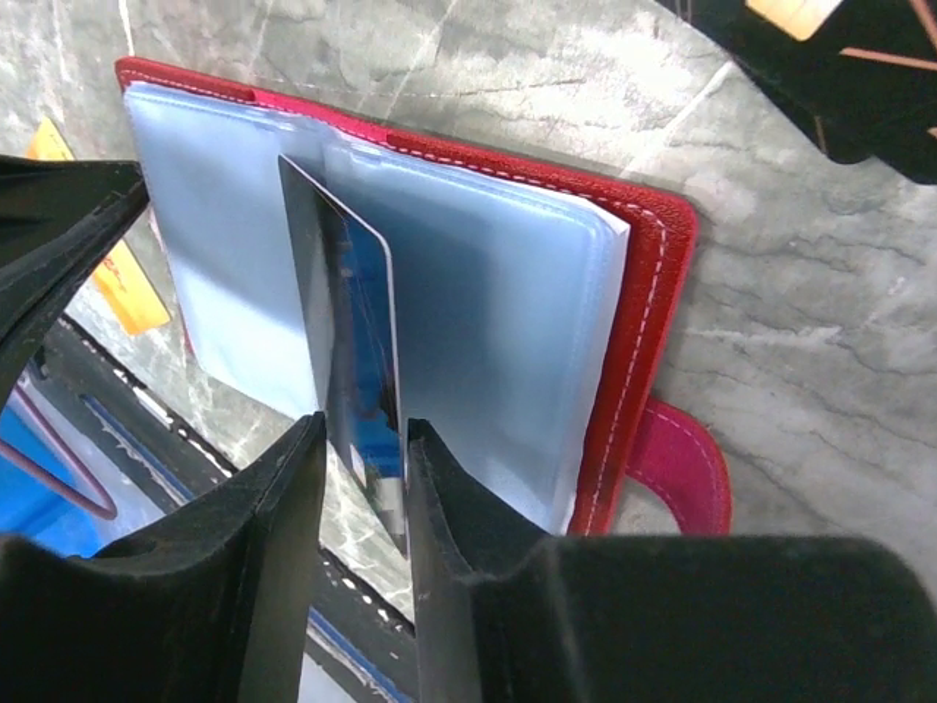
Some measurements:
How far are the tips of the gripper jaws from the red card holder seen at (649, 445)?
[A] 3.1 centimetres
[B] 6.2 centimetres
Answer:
[B] 6.2 centimetres
